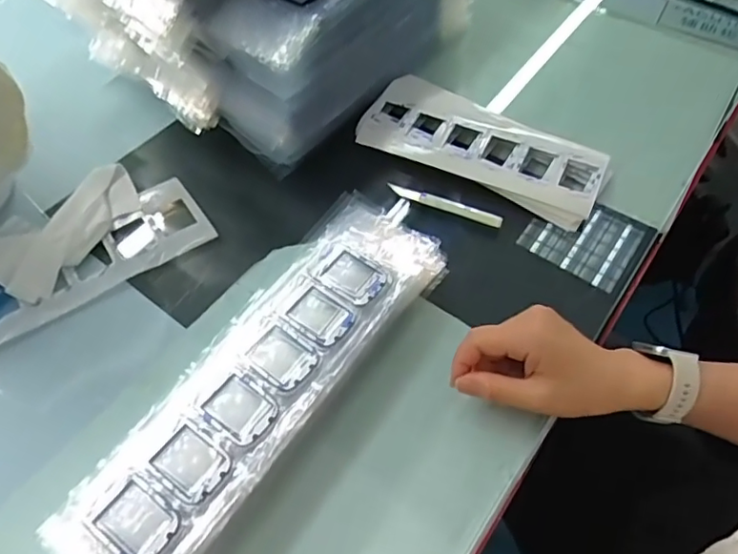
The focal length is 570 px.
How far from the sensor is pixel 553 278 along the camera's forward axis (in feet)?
1.593

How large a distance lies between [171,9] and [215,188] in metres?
0.196

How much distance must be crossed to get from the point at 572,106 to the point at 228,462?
558 millimetres

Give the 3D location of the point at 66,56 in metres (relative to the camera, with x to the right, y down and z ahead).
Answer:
(-0.321, -0.234, 0.624)

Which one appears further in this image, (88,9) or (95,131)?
(95,131)

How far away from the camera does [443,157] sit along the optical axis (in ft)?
1.745

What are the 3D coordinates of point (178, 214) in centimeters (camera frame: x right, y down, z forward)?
(-17.1, -5.7, 52.4)

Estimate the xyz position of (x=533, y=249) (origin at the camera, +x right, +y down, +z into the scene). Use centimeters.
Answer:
(14.6, -2.4, 49.2)

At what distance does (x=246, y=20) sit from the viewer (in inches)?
18.25

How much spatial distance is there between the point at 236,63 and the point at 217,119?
2.91 inches

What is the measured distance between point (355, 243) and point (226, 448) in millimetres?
170

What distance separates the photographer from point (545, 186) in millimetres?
508

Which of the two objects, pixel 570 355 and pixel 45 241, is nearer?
pixel 570 355

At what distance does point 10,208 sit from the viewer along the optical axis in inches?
20.82

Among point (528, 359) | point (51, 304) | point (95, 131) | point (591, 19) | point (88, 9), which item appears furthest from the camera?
point (95, 131)

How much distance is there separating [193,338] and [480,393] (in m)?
0.233

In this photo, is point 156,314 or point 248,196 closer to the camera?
point 156,314

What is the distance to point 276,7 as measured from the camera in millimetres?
460

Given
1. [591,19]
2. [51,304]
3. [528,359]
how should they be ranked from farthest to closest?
[591,19] → [51,304] → [528,359]

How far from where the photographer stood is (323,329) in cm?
39.5

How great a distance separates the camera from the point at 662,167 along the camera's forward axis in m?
0.710

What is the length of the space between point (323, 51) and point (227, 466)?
335 millimetres

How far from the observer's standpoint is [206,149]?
609 millimetres
